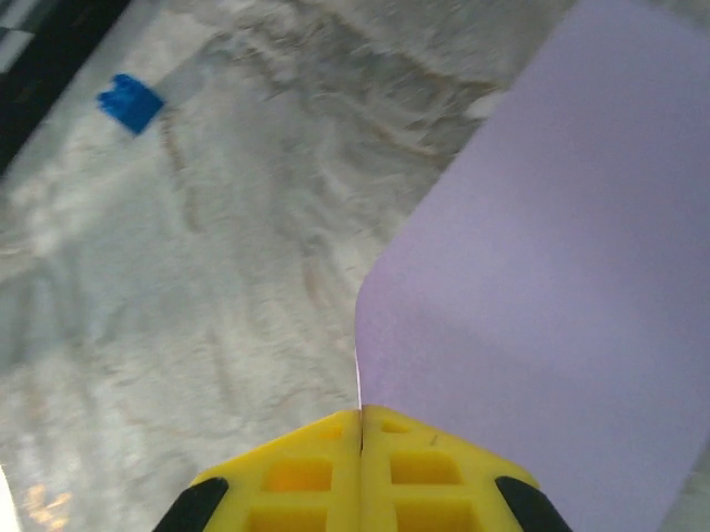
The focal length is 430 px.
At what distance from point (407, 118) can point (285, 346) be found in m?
0.12

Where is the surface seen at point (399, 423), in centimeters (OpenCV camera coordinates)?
(0.8, 3.0, 8.2)

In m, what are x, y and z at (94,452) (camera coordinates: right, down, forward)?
(-0.131, 0.093, 0.214)

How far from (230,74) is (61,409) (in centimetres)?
22.5

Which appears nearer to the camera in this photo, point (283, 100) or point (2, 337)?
point (283, 100)

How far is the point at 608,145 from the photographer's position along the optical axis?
160 mm

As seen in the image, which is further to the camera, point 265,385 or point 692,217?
point 265,385

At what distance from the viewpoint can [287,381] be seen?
185mm

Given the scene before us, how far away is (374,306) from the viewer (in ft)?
0.59

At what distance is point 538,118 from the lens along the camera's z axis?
0.18 meters

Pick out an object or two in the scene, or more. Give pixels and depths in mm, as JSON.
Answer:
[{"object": "sheet", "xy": [555, 277], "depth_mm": 149}]

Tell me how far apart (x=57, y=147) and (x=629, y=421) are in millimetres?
414

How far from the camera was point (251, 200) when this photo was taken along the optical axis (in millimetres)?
233

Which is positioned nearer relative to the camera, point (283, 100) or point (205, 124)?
point (283, 100)

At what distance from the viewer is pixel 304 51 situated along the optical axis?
0.26 metres

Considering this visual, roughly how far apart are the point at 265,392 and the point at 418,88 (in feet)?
0.53

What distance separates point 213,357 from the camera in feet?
0.67

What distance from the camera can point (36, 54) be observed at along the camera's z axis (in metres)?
0.35
